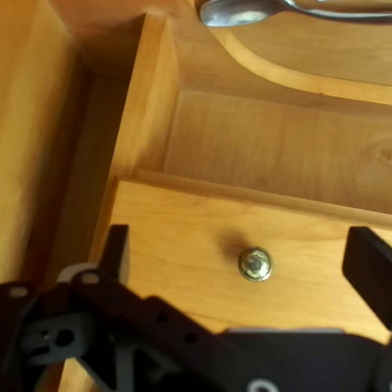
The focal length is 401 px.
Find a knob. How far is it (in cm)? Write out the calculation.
Pixel: (255, 264)
Opposite edges: (237, 264), (272, 264)
Apparent span = 272 - 237 = 35 px
True span ~ 2.0 cm
Distance from the camera = focal length * true span / apparent span = 401 * 2.0 / 35 = 22.9 cm
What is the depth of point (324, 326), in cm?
24.6
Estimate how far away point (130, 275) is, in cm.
26.3
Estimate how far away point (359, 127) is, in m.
0.41
